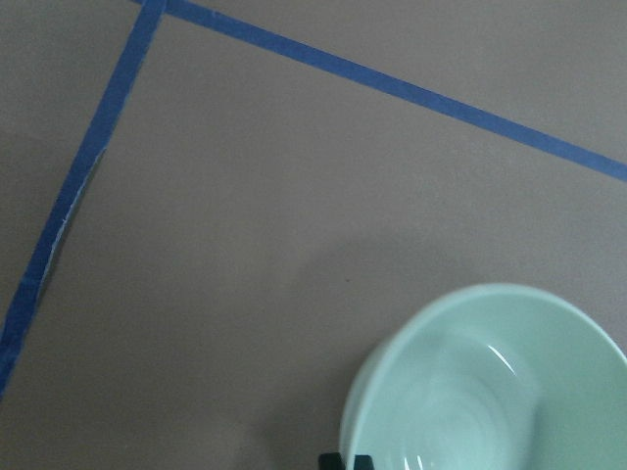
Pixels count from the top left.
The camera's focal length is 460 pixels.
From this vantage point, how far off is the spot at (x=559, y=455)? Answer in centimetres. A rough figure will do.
20

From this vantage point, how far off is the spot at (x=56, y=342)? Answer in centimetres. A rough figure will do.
18

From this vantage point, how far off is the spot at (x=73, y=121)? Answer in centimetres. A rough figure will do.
19

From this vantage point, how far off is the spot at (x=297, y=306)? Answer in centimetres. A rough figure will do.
20

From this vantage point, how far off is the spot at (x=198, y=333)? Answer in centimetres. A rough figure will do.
19

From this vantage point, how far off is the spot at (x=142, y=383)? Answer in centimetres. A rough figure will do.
18

